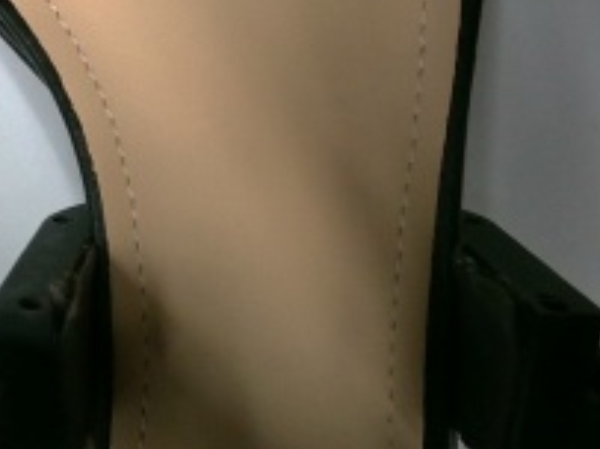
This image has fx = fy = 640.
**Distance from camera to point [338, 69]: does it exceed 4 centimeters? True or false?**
True

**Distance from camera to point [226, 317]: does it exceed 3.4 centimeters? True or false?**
True

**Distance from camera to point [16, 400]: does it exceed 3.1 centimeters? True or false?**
True

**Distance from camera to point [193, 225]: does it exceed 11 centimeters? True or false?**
False

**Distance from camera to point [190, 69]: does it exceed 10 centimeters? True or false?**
False

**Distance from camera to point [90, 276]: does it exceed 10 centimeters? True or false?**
False

